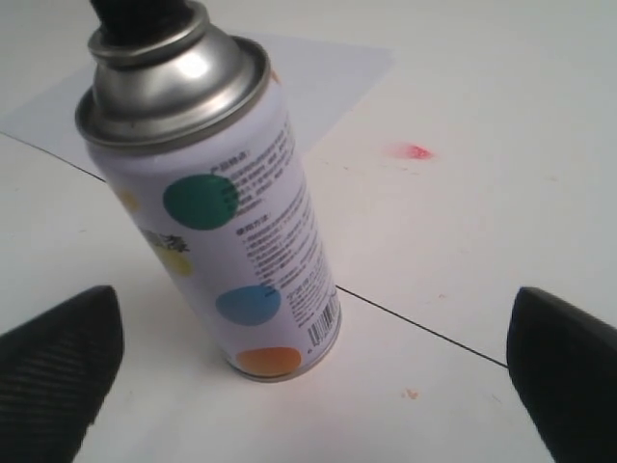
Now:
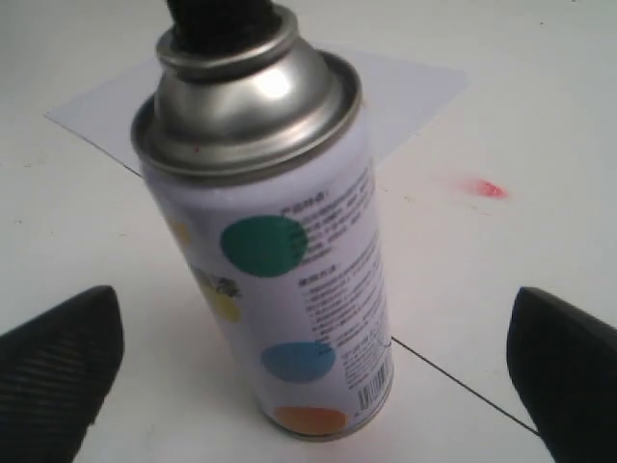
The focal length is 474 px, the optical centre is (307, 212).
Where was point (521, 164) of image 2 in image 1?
[443, 125]
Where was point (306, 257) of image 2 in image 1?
[239, 208]
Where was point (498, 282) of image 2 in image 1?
[427, 229]
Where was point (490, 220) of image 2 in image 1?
[418, 177]
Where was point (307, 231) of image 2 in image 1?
[236, 185]
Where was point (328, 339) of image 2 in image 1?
[271, 281]
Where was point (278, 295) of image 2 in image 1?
[220, 245]
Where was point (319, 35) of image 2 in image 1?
[254, 23]
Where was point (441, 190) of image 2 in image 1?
[374, 156]
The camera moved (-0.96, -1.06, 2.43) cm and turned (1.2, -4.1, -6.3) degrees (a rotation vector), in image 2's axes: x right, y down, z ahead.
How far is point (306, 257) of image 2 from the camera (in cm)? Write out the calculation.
In image 1: (239, 208)
Lens distortion: small
Without the rotation = (239, 208) rotated by (-1.2, 4.1, 6.3) degrees = (274, 212)
Parallax in y = 212 - 257 = -45 px
Pixels from centre = 212 - 212 = 0 px
Depth = (focal length · move down - pixels from centre · move ahead) / parallax = (474 · (-1.06) - 0 · 2.43) / (-45) = (-502.44 - 0) / (-45) = -502.44 / (-45) = 11.2 cm
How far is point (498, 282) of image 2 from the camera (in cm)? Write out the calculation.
In image 1: (427, 229)
Lens distortion: small
Without the rotation = (427, 229) rotated by (-1.2, 4.1, 6.3) degrees = (461, 255)
Parallax in x = 461 - 498 = -37 px
Pixels from centre = 461 - 307 = 154 px
Depth = (focal length · move right - pixels from centre · move ahead) / parallax = (474 · (-0.96) - 154 · 2.43) / (-37) = (-455.04 - 374.22) / (-37) = -829.26 / (-37) = 22.4 cm
